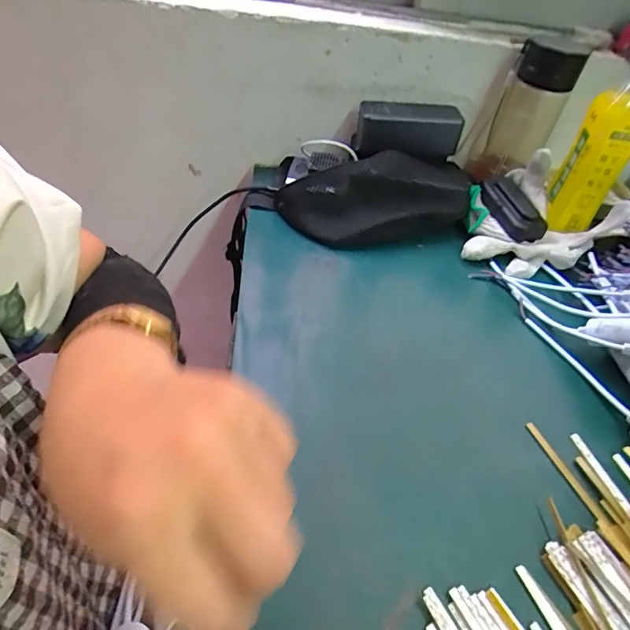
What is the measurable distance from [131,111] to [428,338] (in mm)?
483

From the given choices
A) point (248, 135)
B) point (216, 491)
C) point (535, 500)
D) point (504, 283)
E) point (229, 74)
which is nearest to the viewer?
point (216, 491)

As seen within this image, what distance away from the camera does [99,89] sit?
57.6 cm

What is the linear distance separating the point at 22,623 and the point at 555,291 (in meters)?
0.54

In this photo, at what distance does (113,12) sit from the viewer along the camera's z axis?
0.53 metres

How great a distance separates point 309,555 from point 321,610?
0.03m

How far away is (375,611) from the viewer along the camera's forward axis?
0.914 feet

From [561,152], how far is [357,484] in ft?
1.84

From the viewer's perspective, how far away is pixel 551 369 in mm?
443

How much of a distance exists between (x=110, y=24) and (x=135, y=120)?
0.11m

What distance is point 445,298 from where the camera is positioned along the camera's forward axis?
1.667 ft

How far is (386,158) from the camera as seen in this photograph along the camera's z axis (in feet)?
1.84

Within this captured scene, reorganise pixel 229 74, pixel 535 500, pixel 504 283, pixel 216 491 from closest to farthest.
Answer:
pixel 216 491 → pixel 535 500 → pixel 504 283 → pixel 229 74

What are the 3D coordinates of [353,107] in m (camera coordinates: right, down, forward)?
(0.054, -0.291, 0.628)

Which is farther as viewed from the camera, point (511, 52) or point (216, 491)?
point (511, 52)

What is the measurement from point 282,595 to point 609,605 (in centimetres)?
21.0

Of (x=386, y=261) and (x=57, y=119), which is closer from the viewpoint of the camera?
(x=386, y=261)

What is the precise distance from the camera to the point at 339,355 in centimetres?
42.3

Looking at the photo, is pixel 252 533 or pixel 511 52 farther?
pixel 511 52

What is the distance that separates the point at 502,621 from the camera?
0.923 feet

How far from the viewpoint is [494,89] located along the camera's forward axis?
1.900 ft

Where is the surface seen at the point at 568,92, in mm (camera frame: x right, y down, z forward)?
(290, -254, 511)

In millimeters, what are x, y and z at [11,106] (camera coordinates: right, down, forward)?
(-414, -284, 610)
